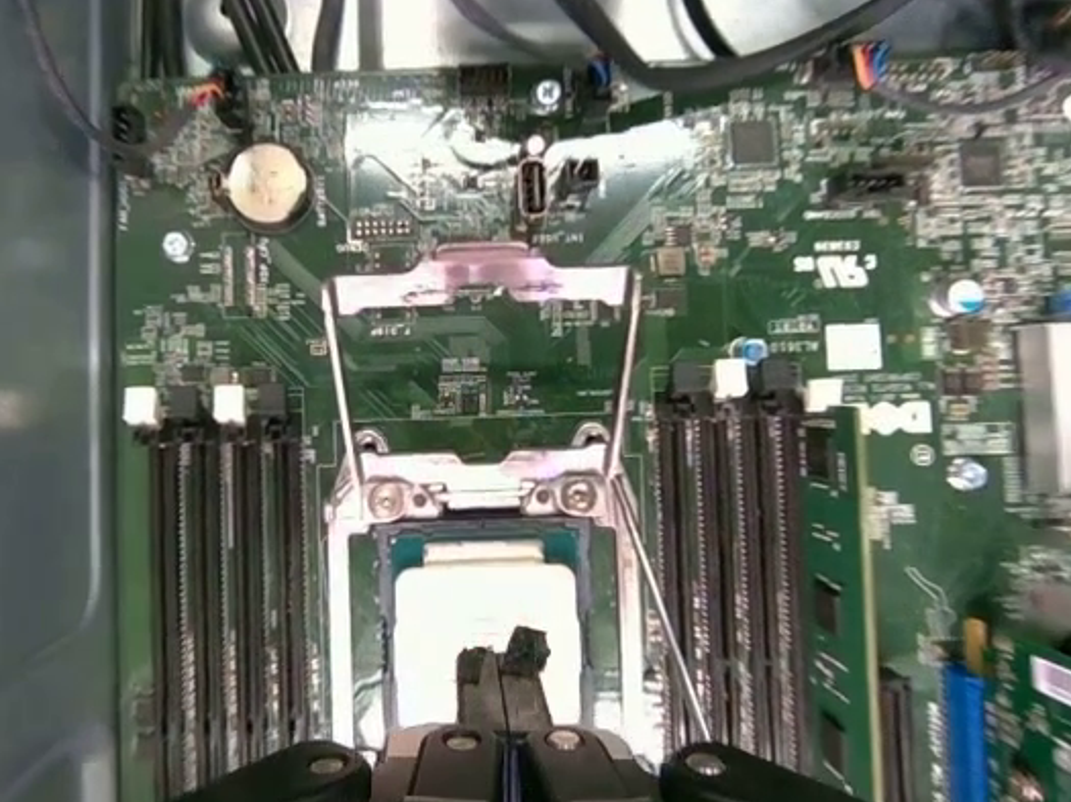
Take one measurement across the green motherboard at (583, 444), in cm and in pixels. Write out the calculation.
Actual size ≈ 22.7 cm
Endpoints: (119, 444), (1023, 444)
Size in pixels = 1023 − 119 = 904 px
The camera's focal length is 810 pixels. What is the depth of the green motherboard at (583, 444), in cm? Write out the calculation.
Depth = focal length × actual size ÷ size in pixels = 810 × 22.7 ÷ 904 = 20.3 cm
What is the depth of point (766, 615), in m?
0.197
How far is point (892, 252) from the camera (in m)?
0.205
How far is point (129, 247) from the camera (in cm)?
20.6
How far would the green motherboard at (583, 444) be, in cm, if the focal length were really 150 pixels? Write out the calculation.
Depth = focal length × actual size ÷ size in pixels = 150 × 22.7 ÷ 904 = 3.8 cm
